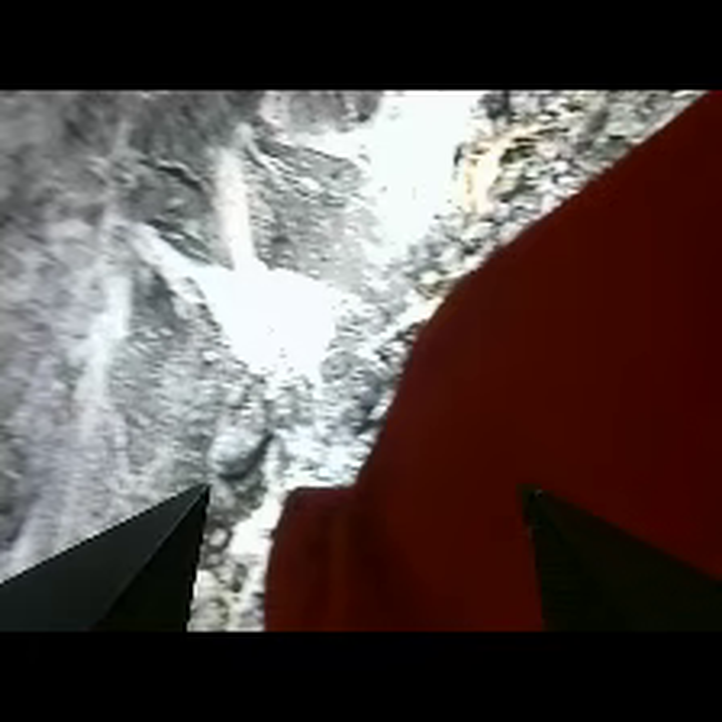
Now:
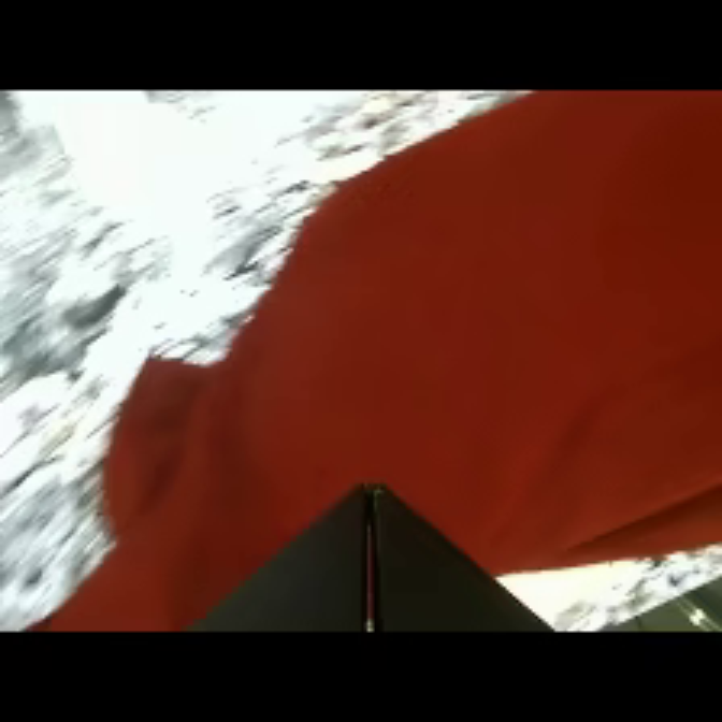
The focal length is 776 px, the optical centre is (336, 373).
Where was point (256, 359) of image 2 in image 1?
[385, 474]
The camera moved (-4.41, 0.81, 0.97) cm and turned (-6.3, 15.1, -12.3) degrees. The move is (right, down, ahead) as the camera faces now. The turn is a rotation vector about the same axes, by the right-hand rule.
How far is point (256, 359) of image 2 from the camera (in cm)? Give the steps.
Same point in image 1: (385, 474)
Lens distortion: small
Corrected for the turn = (385, 474) rotated by (6.3, -15.1, 12.3) degrees = (166, 375)
Disparity in x = 166 - 256 = -90 px
Pixels from centre = 166 - 336 = -170 px
Depth = (focal length * move right - pixels from centre * move ahead) / disparity = (776 * (-4.41) - (-170) * 0.97) / (-90) = (-3422.16 - (-164.9)) / (-90) = -3257.26 / (-90) = 36.2 cm
